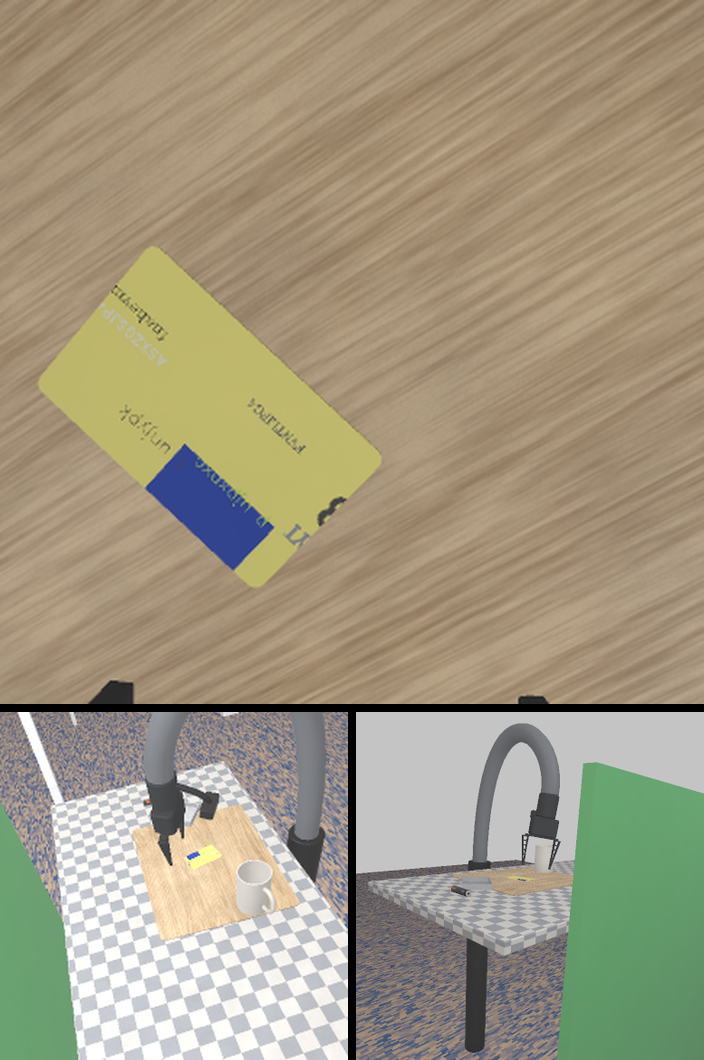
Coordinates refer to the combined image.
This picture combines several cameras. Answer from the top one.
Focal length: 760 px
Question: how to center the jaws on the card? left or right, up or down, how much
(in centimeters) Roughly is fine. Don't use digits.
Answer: left three centimetres, up five centimetres

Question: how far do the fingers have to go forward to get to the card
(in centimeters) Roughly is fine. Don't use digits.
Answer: five centimetres

